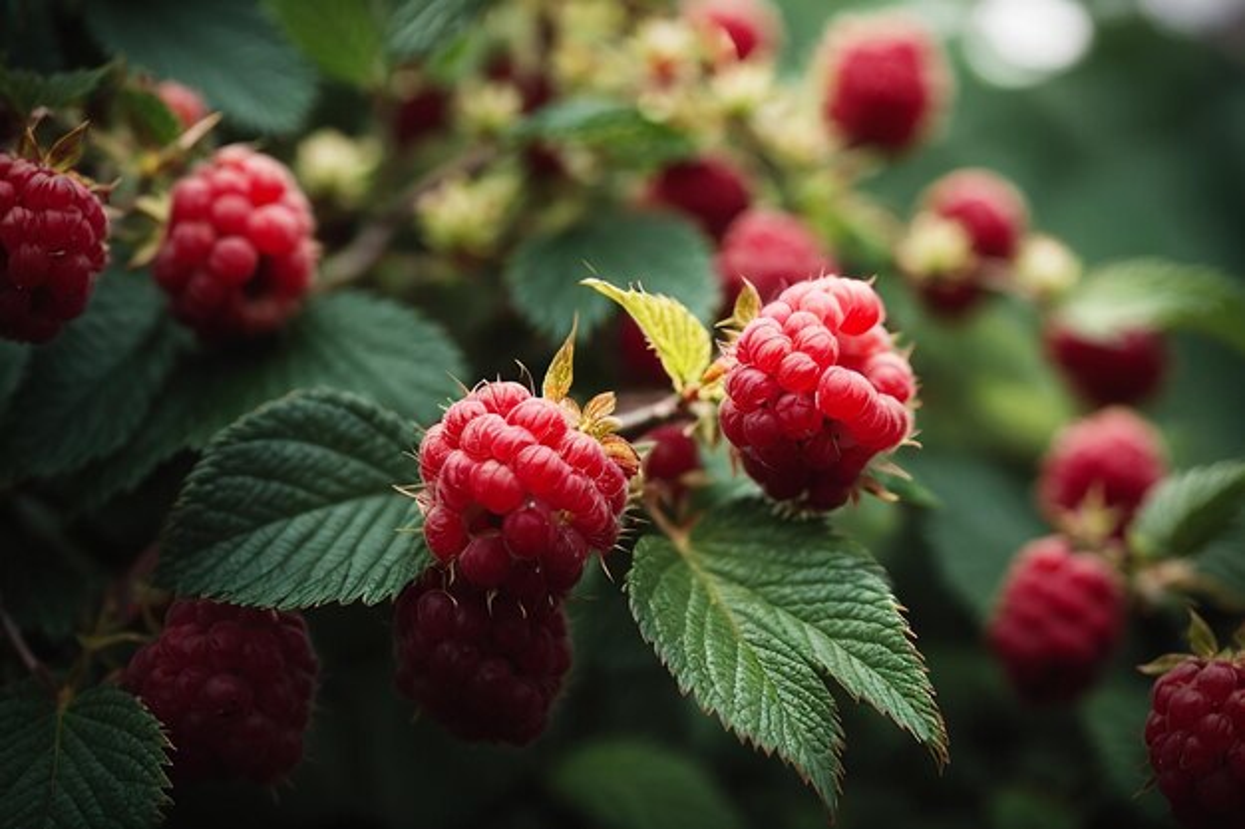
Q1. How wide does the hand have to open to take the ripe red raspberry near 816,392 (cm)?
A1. 1.8 centimetres, roughly.

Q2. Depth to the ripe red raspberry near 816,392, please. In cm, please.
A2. About 17.0 centimetres from the camera.

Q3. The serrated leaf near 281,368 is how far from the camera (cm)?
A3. That's 19.9 centimetres.

